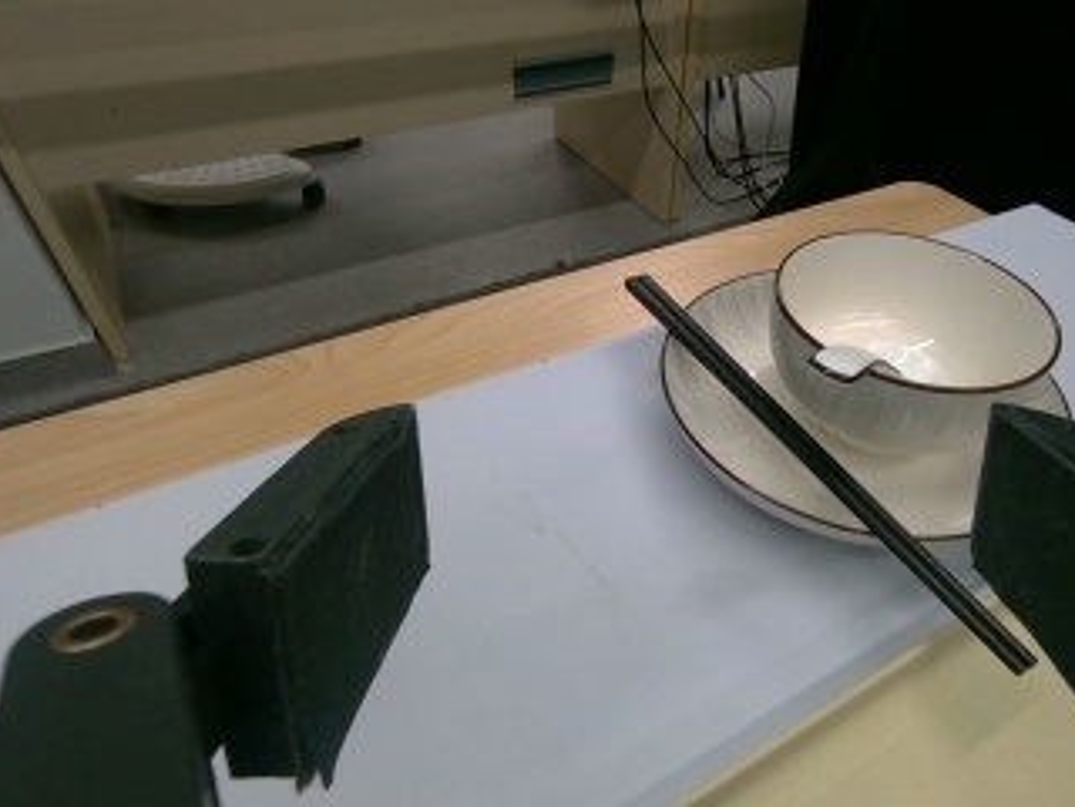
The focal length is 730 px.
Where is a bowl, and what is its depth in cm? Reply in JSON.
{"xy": [915, 334], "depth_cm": 33.9}
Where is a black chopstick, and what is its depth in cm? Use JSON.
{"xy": [653, 294], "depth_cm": 34.9}
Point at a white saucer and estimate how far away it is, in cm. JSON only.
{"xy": [925, 485], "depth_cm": 30.8}
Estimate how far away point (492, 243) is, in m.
1.59
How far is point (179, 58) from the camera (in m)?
1.07
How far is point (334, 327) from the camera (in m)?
1.35
